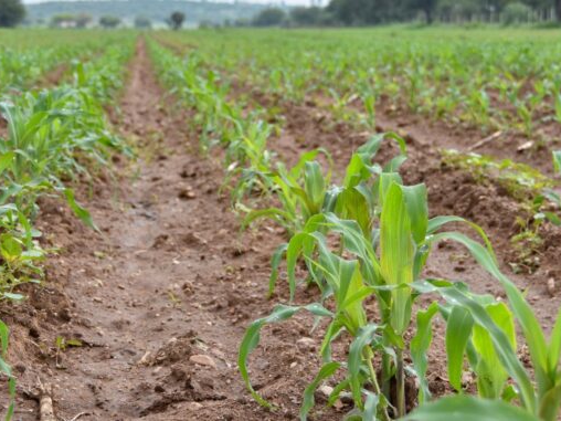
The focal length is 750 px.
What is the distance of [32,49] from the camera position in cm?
1962

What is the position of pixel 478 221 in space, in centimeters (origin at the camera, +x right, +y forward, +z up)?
(125, 478, -7)

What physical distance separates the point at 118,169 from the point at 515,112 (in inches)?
205

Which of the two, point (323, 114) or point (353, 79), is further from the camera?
point (353, 79)

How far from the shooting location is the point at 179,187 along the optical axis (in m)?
6.19

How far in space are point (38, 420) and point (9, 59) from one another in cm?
975

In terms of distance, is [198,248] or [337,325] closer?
[337,325]

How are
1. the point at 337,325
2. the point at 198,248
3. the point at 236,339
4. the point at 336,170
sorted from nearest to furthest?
the point at 337,325, the point at 236,339, the point at 198,248, the point at 336,170

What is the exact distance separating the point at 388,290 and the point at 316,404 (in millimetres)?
591

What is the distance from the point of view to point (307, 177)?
341cm

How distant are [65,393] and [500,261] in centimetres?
254

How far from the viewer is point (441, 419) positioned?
120 centimetres

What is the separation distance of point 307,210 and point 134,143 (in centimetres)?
505

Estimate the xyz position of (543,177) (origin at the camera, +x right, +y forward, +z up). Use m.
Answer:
(1.88, 5.45, 0.24)

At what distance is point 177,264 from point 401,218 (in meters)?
2.33

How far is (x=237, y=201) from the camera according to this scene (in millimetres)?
5060

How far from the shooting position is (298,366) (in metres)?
2.83

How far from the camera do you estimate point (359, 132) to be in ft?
25.4

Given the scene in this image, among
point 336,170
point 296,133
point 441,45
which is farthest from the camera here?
point 441,45

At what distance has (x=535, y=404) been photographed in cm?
176

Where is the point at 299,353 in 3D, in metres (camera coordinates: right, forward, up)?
(0.08, 2.95, -0.56)

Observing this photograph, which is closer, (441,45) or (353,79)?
(353,79)

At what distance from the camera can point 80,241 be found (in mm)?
4485
